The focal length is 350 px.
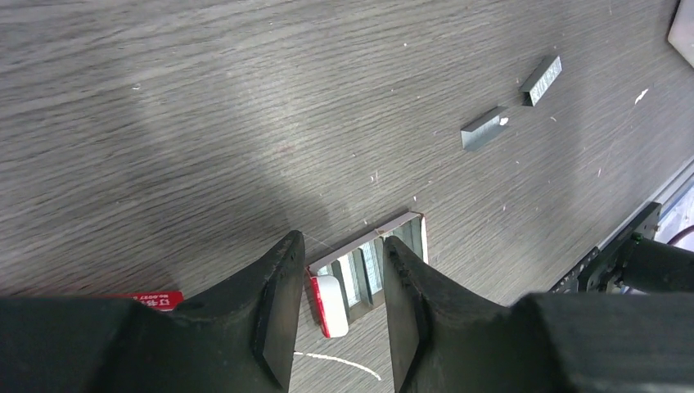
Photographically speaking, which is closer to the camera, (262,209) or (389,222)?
(262,209)

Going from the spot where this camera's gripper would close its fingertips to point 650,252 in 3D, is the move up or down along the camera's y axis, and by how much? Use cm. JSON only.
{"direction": "down", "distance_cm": 4.4}

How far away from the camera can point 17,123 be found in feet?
0.310

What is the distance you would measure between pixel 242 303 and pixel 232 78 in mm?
83

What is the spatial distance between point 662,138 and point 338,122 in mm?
477

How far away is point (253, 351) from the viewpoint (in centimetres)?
6.8

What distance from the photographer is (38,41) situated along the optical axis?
9.3 centimetres

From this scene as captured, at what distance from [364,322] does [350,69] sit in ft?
0.442

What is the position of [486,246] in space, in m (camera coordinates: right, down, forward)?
(0.100, 0.034, 0.252)

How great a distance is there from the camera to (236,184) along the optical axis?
0.441 feet

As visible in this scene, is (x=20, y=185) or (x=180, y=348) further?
(x=20, y=185)

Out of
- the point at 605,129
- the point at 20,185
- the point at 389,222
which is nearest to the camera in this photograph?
the point at 20,185

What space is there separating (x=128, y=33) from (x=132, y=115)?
23 mm

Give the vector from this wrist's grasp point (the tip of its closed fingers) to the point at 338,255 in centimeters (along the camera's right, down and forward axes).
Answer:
(-0.2, 0.9, 1.9)

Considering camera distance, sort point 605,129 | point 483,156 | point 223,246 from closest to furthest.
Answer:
point 223,246, point 483,156, point 605,129

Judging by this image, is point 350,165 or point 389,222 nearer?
point 350,165

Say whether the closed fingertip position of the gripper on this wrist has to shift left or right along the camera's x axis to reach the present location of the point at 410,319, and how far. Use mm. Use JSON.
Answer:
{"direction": "right", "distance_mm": 17}

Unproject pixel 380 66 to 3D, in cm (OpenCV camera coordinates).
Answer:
(1.5, -5.9, 15.8)

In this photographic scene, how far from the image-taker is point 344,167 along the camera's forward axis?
0.531 feet

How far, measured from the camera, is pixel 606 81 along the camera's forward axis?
29.4 centimetres

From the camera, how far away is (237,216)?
138mm

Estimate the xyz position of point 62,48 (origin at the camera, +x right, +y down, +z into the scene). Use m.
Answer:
(-0.078, -0.041, 0.096)

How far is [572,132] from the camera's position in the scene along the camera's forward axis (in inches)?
11.14

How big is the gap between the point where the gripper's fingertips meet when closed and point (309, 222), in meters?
0.018

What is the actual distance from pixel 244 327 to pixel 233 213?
3.21 inches

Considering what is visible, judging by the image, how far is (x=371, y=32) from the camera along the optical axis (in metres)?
0.150

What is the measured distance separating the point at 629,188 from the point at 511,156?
270mm
